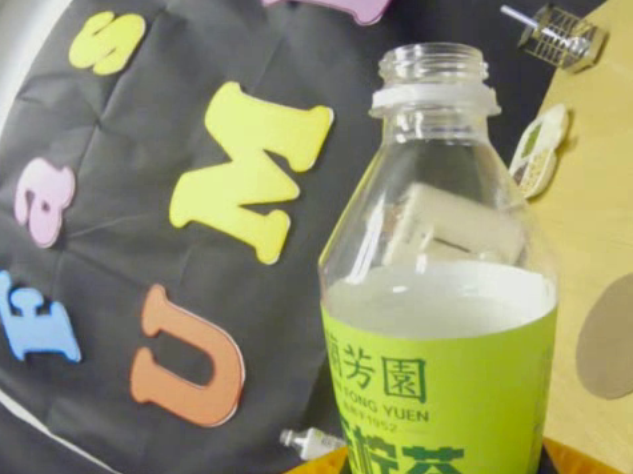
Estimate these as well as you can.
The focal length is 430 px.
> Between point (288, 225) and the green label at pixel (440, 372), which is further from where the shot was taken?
Point (288, 225), by depth.
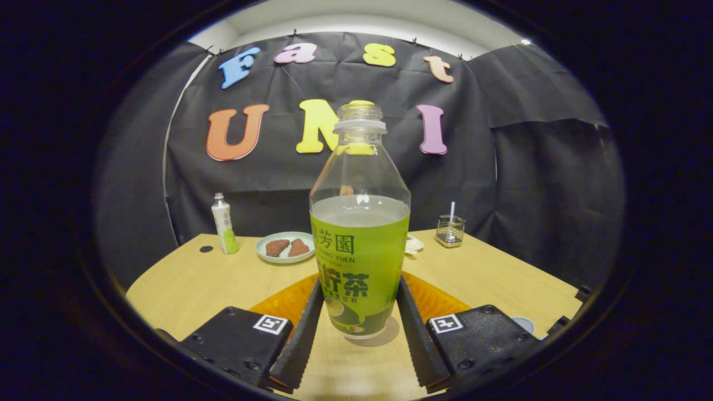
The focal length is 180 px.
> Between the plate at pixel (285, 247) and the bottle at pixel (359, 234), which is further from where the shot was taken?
The plate, by depth.
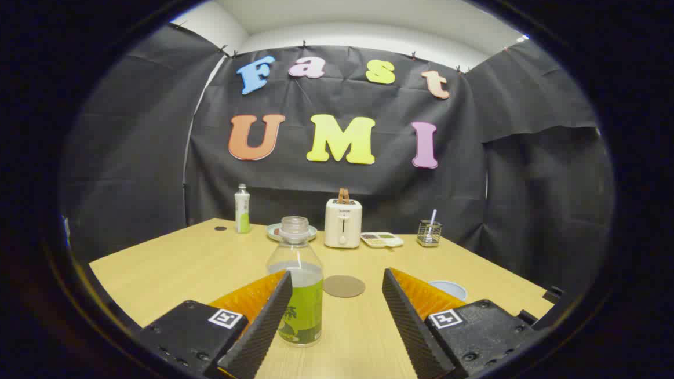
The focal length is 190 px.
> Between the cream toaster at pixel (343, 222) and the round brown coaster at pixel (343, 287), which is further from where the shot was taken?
The cream toaster, by depth.
